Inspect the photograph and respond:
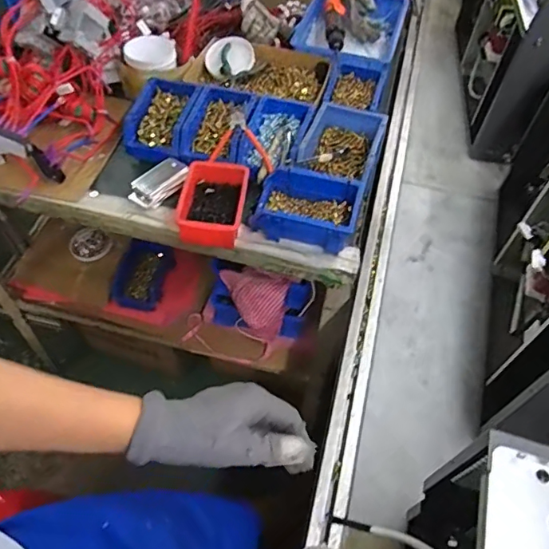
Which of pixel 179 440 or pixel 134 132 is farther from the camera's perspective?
pixel 134 132

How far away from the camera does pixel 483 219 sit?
0.846 meters

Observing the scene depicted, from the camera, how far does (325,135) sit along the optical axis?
893mm

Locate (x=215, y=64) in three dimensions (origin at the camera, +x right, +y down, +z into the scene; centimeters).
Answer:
(-12.1, -43.0, 99.1)

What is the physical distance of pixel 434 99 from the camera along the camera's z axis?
1057mm

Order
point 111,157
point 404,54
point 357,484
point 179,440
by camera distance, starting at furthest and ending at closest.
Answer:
point 404,54
point 111,157
point 357,484
point 179,440

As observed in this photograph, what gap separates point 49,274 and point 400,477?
91.8 cm

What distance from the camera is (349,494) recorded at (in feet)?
1.931

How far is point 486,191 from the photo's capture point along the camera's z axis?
0.888 meters

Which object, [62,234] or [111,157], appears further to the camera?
[62,234]

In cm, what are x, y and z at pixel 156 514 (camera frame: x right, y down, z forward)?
(-13.7, 27.7, 56.1)

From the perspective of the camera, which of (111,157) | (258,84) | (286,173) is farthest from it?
(258,84)

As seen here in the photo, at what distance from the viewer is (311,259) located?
0.757 meters

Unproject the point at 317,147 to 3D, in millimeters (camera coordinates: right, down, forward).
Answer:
(75, -225, 857)

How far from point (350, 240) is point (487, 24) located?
59.7cm

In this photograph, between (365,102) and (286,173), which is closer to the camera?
(286,173)

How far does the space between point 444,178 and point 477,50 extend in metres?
0.350

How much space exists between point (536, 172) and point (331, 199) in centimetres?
34.4

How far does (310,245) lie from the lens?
0.771 m

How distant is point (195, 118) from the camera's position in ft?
2.852

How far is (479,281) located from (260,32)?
70.2cm

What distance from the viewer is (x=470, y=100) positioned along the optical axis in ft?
3.440

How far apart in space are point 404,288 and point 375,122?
0.315 metres
